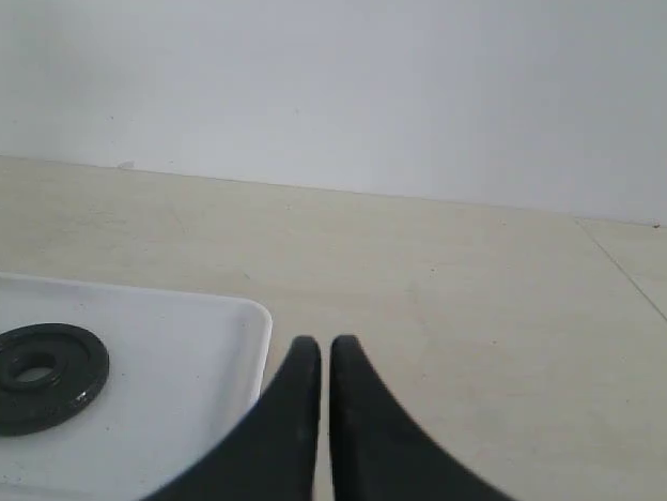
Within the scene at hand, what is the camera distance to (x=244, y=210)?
60.8 cm

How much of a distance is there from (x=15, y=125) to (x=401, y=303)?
0.518 metres

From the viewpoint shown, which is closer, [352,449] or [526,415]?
[352,449]

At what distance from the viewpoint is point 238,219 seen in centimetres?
58.6

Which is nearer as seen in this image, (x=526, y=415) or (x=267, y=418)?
(x=267, y=418)

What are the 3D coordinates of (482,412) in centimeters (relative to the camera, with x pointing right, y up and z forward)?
(10.4, -11.3, 37.5)

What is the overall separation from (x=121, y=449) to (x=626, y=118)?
2.082 ft

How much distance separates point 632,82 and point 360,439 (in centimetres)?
67.2

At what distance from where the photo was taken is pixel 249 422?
0.082 m

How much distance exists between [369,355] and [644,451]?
7.62 inches

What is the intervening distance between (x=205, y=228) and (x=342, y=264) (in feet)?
0.505

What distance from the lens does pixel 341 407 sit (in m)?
0.088

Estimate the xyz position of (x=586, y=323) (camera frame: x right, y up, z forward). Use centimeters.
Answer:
(22.8, -6.6, 48.2)

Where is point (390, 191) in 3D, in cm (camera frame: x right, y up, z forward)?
(7.5, 7.8, 68.8)

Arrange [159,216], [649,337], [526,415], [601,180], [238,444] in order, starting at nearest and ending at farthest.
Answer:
[238,444] → [526,415] → [649,337] → [159,216] → [601,180]

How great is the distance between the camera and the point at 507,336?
1.490ft

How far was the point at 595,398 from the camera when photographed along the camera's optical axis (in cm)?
39.9

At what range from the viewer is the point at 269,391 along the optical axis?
0.300 ft

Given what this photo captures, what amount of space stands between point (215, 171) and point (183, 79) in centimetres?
11.9

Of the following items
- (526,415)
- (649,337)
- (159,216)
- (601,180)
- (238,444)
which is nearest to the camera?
(238,444)

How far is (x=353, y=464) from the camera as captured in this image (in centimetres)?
7.2

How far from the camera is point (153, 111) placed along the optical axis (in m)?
0.632

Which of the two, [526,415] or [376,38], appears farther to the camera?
[376,38]
